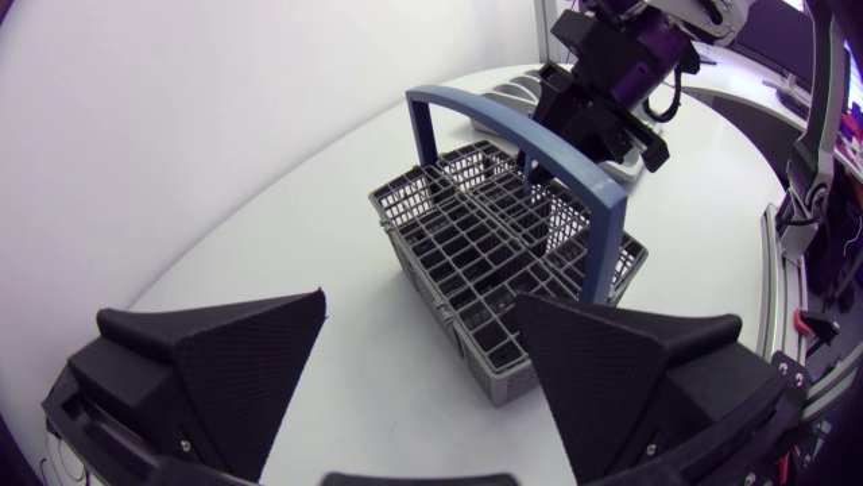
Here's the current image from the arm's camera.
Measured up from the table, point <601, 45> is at 0.243 m.
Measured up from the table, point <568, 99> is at 0.185 m.
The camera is 0.292 m above the table.
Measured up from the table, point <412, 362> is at 0.000 m.
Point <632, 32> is 0.254 m above the table.
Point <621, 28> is 0.256 m above the table.
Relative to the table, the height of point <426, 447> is 0.000 m.
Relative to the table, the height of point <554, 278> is 0.117 m.
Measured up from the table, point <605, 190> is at 0.206 m.
